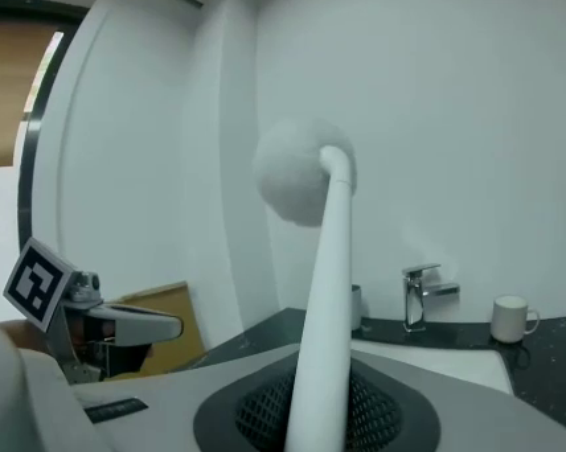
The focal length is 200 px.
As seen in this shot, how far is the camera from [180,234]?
965mm

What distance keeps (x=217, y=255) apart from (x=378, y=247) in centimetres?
59.5

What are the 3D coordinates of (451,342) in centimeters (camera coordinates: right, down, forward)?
(42.1, 30.2, 34.6)

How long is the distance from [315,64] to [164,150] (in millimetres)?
779

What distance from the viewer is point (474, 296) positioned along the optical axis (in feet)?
1.285

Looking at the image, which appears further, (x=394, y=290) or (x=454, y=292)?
(x=394, y=290)

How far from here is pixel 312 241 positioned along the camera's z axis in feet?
2.431

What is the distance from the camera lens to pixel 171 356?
0.801 metres

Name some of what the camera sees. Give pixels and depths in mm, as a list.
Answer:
- brush (323, 328): 77 mm

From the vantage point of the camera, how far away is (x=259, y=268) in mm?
824

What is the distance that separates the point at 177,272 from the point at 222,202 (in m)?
0.469

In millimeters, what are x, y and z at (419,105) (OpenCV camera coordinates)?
(391, -379, 465)

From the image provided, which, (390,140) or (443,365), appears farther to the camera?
(390,140)

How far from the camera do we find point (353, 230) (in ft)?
2.094

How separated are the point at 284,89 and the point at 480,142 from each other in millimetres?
760

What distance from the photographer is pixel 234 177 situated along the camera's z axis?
2.569ft

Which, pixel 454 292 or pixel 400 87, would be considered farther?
pixel 400 87

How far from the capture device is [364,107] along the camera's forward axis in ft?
1.901
